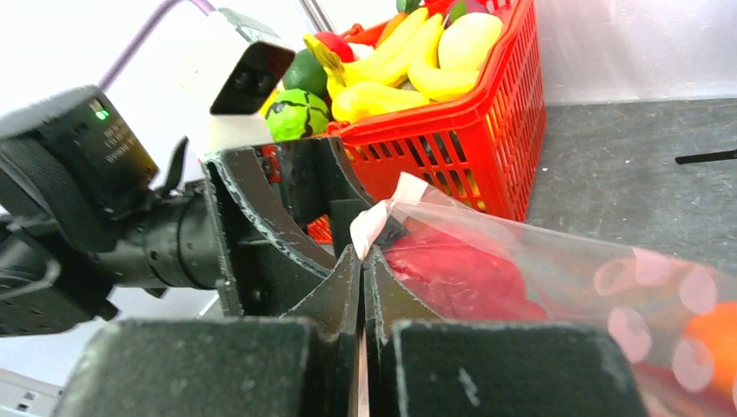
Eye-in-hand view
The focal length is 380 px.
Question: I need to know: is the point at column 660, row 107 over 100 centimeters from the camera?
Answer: No

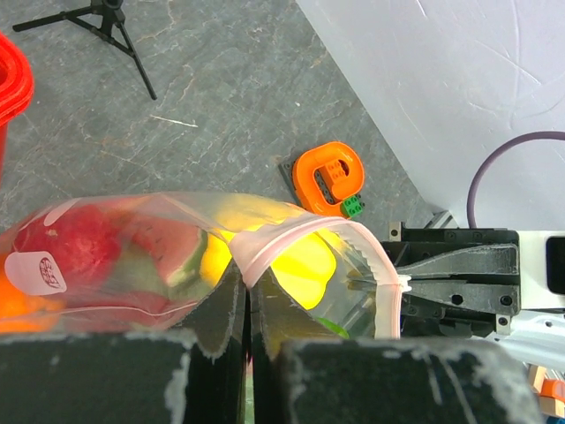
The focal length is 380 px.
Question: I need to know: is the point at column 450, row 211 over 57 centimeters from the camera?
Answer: Yes

